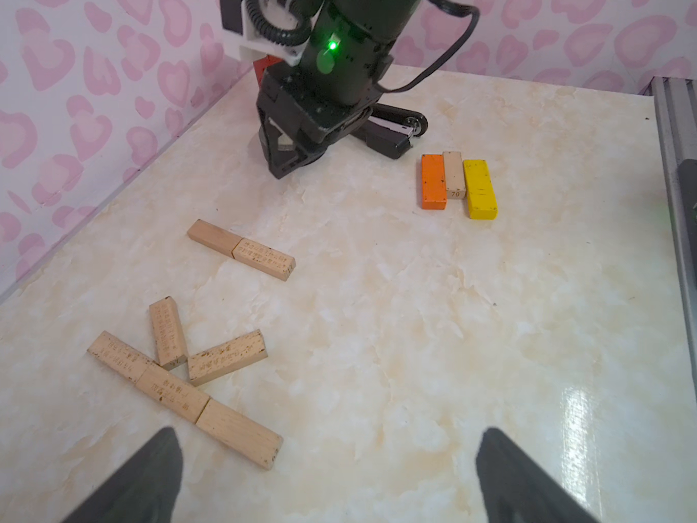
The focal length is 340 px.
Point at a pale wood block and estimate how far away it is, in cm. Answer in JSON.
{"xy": [241, 350], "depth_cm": 34.2}
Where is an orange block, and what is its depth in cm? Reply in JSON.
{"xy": [433, 163], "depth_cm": 46.5}
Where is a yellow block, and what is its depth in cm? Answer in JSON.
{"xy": [480, 196], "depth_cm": 42.4}
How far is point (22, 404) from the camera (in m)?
0.34
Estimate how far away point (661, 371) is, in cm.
30.4
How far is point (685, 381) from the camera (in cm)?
29.7
